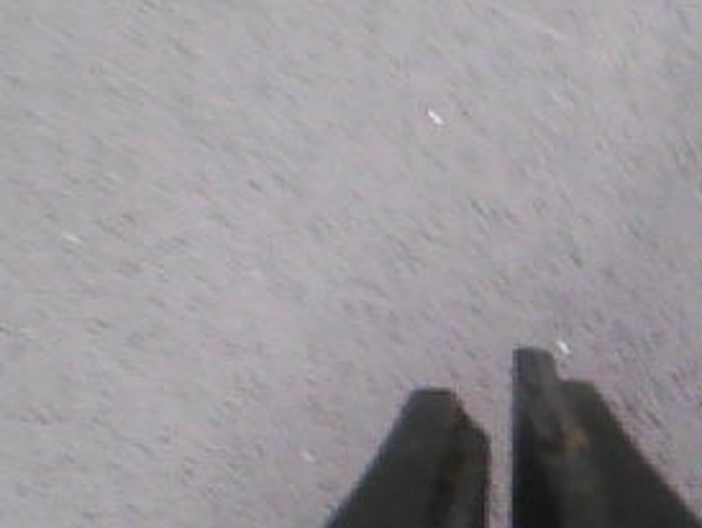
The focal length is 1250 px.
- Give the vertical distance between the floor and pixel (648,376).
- 0 mm.
